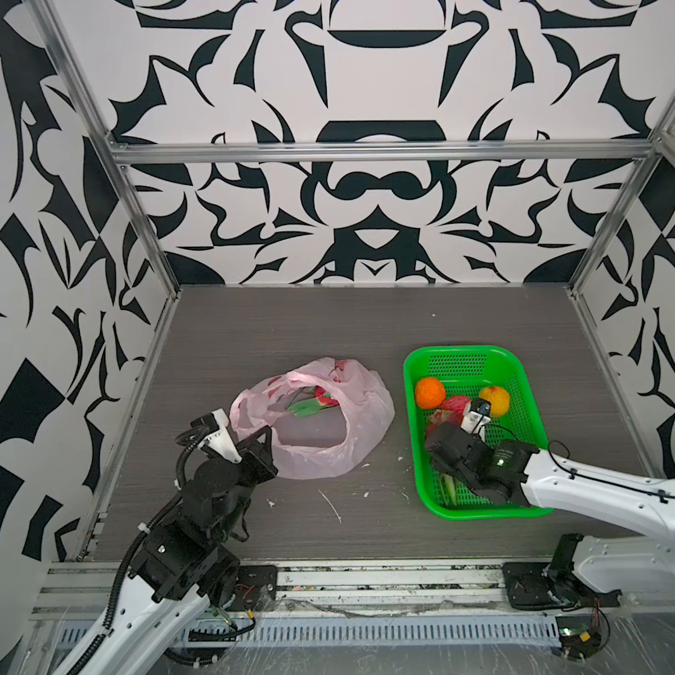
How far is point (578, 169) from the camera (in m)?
1.016
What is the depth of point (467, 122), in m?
0.936
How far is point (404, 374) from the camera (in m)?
0.943
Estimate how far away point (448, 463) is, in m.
0.658
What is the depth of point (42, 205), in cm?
77.6
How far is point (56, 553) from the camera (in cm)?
80.0
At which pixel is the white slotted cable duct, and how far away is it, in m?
(487, 630), 0.716 m
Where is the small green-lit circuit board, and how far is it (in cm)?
(581, 637), 71.3 cm
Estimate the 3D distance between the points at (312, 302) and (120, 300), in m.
0.504
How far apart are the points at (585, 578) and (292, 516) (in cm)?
50.9
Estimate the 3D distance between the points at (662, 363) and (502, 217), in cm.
50.9
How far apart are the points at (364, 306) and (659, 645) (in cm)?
92.9
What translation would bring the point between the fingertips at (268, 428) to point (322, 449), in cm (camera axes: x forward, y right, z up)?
-0.7, 9.8, -3.6
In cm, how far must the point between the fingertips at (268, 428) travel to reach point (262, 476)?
10.5
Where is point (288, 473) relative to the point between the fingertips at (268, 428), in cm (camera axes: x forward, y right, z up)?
6.7, 2.6, -10.4
